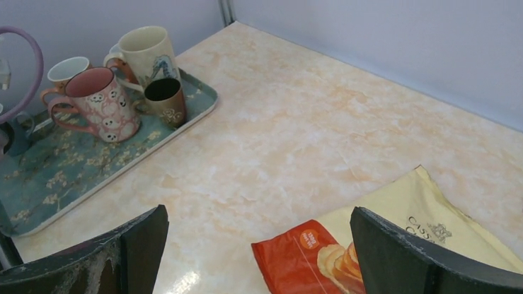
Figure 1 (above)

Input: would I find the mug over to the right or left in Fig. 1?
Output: left
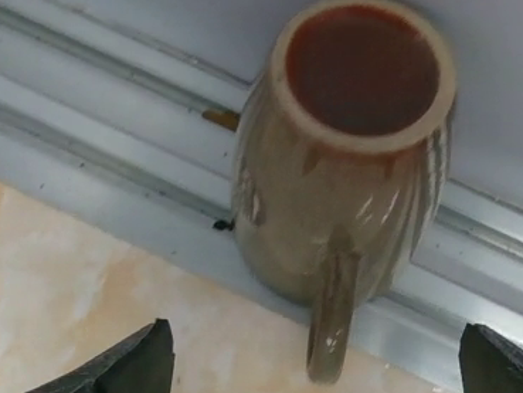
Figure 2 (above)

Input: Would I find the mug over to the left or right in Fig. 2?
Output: right
